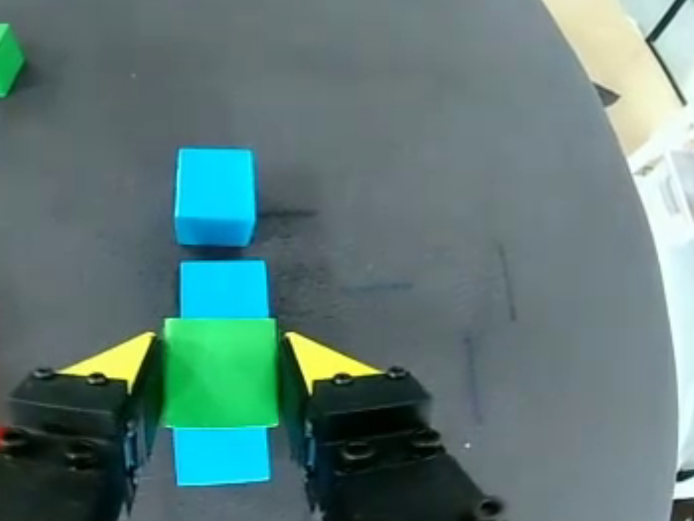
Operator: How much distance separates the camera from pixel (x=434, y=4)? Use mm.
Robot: Depth: 270 mm.
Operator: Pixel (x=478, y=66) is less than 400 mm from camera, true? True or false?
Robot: True
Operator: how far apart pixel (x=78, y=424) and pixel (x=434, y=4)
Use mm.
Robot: Best guess: 324 mm.
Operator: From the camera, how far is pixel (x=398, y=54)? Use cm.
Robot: Roughly 23.5 cm.
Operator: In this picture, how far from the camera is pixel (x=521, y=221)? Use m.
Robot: It's 0.218 m away.
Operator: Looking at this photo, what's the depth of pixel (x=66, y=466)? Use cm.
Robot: 5.8 cm from the camera.
